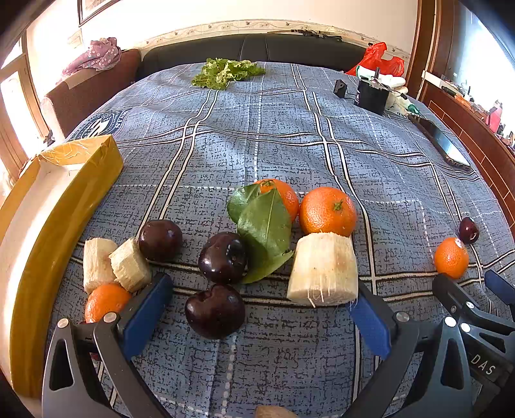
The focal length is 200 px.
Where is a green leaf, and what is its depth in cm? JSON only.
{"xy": [242, 196], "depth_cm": 11.4}
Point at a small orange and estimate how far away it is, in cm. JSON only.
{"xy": [328, 209], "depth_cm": 10.8}
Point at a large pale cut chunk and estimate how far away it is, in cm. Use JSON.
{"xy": [324, 272], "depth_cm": 8.1}
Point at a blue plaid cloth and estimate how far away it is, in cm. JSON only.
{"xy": [190, 144], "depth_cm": 18.9}
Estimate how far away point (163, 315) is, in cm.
9.7
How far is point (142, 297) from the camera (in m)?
0.080
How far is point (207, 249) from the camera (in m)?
0.101
